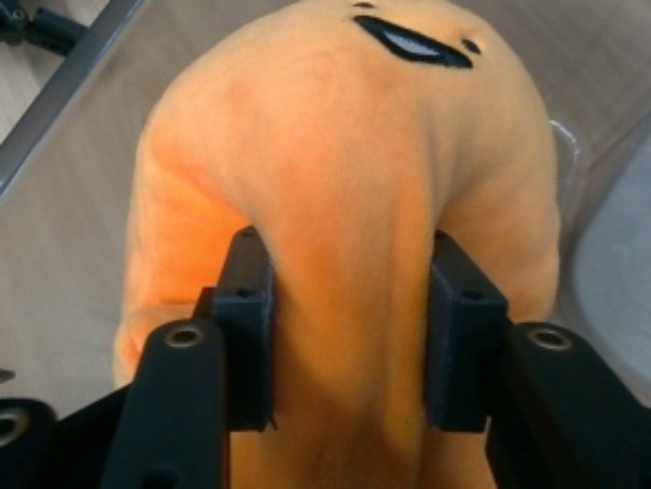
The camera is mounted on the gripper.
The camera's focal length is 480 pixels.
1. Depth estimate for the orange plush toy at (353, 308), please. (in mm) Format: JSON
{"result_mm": 83}
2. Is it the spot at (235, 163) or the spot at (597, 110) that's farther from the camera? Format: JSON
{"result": "spot at (597, 110)"}
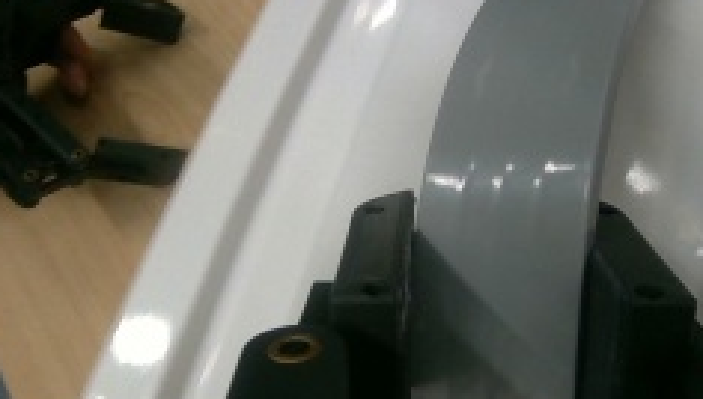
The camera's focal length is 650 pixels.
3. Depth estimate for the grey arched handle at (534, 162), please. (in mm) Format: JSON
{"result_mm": 86}
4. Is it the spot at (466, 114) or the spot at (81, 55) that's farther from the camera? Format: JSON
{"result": "spot at (81, 55)"}
